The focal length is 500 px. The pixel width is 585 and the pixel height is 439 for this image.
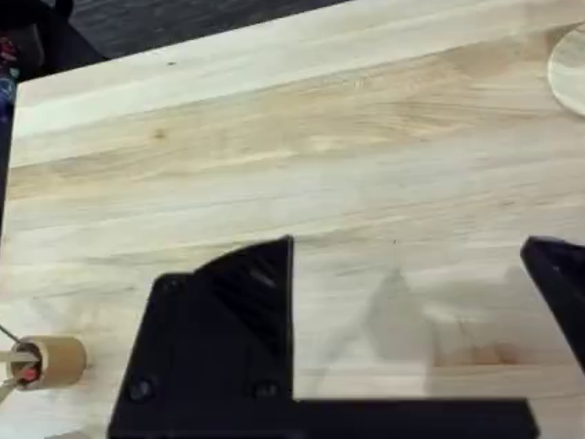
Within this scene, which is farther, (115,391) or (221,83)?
(221,83)

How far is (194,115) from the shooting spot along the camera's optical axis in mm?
620

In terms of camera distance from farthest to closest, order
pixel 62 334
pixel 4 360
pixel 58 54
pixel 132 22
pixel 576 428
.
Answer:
pixel 132 22 > pixel 58 54 > pixel 62 334 > pixel 4 360 > pixel 576 428

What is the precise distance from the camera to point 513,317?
452 millimetres

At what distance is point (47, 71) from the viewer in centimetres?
125.5

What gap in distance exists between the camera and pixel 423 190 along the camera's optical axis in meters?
0.505

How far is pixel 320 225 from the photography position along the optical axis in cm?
53.3

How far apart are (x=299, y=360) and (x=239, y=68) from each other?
1.146 ft

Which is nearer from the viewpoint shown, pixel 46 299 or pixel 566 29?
pixel 566 29

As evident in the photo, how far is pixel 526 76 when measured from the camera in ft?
1.629

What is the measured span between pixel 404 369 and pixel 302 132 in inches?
10.72

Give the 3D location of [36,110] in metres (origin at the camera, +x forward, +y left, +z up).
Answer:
(0.713, 0.361, 0.154)

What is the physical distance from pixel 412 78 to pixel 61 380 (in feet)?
1.669

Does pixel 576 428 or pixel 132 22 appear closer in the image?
pixel 576 428

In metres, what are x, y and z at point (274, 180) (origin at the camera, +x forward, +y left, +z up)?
(0.563, 0.020, 0.043)

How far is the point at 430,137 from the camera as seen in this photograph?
1.688 feet

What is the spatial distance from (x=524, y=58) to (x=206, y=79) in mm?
360

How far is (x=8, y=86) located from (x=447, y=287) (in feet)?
3.877

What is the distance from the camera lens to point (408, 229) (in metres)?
0.501

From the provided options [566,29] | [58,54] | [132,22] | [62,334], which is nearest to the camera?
[566,29]

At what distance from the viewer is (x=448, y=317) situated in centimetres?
47.0

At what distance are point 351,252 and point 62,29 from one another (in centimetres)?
113.3

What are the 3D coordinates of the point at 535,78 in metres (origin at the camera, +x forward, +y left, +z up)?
(0.493, -0.238, 0.138)
